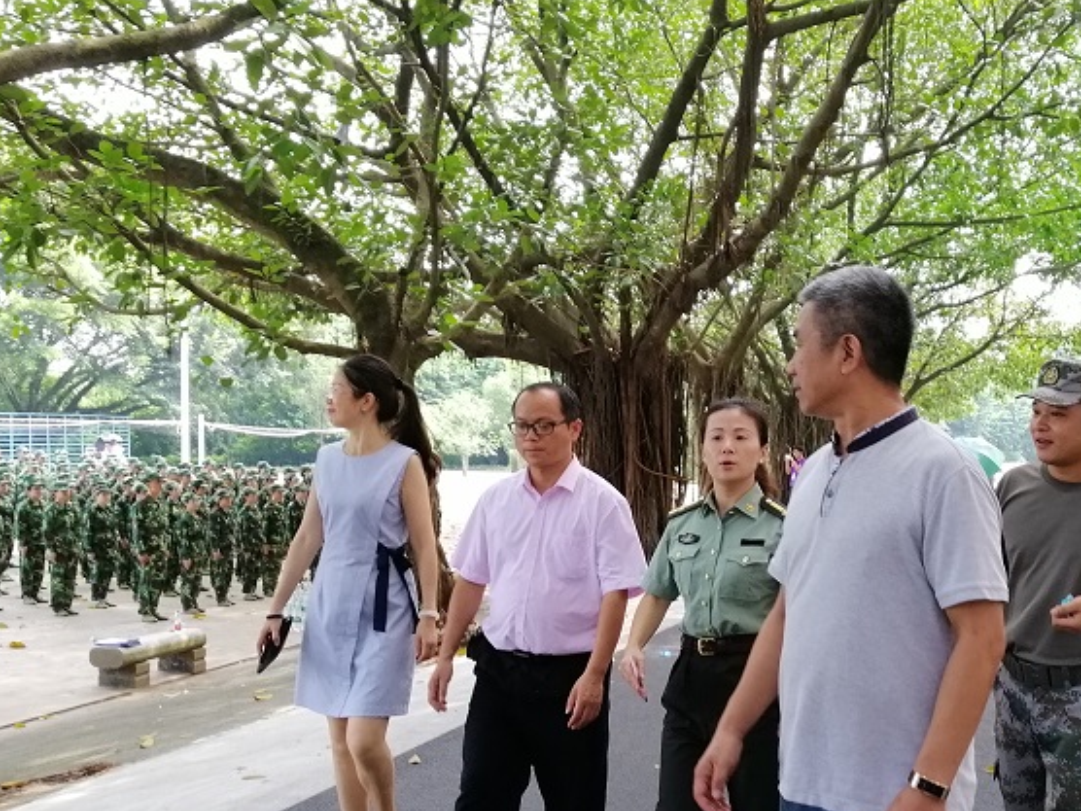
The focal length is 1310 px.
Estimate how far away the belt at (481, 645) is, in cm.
392.0
